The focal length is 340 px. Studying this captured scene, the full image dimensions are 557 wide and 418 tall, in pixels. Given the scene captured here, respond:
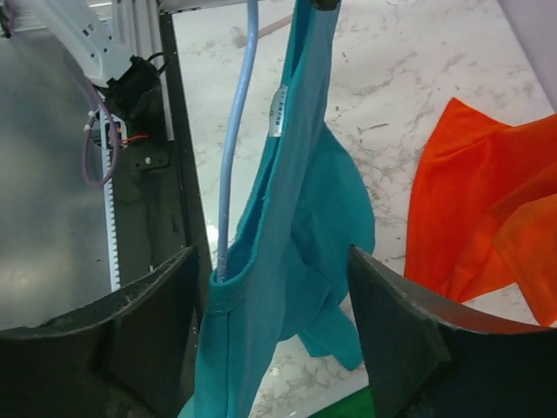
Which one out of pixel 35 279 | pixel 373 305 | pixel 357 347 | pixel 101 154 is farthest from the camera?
pixel 101 154

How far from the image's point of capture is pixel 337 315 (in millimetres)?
488

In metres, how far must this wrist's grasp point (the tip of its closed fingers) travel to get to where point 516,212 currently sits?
0.306

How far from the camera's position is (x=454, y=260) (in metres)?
0.566

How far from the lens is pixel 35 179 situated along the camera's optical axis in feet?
1.933

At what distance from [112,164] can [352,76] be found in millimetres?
481

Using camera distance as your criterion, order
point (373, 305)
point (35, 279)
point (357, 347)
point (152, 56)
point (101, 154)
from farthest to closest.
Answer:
point (152, 56), point (101, 154), point (35, 279), point (357, 347), point (373, 305)

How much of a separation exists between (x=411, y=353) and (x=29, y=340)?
0.074 m

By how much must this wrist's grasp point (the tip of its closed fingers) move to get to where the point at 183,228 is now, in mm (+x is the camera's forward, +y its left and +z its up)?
(425, 156, -11)

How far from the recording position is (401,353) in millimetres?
84

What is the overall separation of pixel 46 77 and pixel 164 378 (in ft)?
2.471

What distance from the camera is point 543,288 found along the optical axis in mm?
258

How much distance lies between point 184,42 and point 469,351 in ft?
2.498

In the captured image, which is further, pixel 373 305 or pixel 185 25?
pixel 185 25

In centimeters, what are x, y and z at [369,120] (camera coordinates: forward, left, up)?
(64.5, -17.5, 16.9)

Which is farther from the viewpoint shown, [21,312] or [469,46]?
[469,46]

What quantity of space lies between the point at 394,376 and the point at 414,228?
1.746 ft

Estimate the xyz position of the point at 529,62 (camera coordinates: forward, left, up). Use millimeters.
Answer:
(696, -522, 305)

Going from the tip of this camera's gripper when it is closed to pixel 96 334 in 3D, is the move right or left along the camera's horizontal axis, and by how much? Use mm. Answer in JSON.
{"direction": "left", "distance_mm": 33}

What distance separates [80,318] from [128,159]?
575 mm

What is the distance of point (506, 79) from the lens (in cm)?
68.2

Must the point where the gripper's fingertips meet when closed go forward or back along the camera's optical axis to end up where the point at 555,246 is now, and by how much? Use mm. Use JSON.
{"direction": "forward", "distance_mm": 116}

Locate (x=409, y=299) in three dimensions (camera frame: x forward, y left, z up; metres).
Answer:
(0.090, -0.035, -0.024)

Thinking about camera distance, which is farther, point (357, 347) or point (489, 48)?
point (489, 48)

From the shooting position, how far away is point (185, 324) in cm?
12.4

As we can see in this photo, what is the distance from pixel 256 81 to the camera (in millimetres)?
663

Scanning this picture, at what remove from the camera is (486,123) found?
2.108 feet
